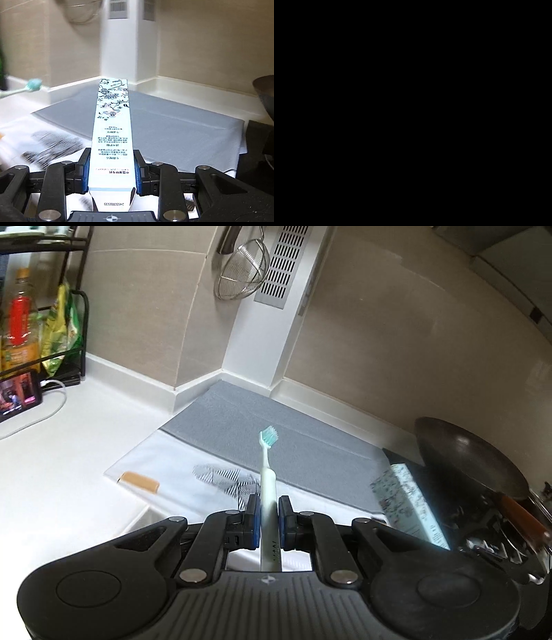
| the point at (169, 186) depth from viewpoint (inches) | 3.1 |
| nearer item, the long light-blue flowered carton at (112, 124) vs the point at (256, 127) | long light-blue flowered carton at (112, 124) |
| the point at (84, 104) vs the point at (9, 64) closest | point at (84, 104) |
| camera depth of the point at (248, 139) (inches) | 17.0 |
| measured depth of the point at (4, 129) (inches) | 15.7 |
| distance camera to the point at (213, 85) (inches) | 26.4 |
